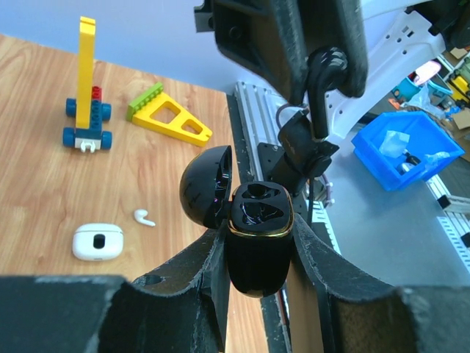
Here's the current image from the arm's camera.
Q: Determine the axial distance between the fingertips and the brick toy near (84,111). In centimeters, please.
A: 24.9
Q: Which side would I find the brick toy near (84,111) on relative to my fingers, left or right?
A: left
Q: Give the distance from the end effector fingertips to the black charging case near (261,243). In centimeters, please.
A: 4.8
